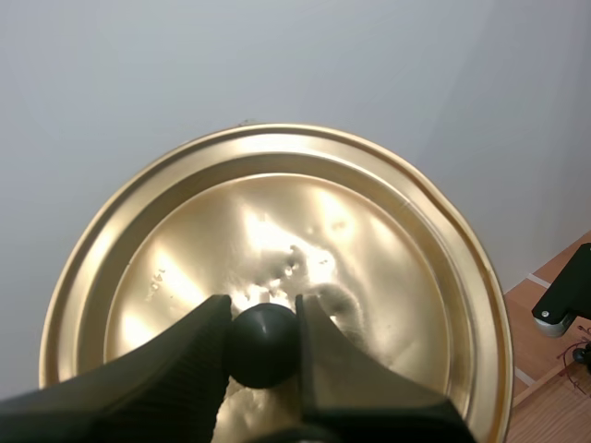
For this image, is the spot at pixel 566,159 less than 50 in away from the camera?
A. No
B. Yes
B

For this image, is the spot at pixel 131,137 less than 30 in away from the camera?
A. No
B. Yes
B

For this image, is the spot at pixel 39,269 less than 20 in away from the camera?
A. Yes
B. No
A

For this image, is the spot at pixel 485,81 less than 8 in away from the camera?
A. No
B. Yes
A

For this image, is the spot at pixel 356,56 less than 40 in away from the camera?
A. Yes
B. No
A

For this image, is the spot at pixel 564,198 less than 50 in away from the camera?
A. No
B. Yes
B

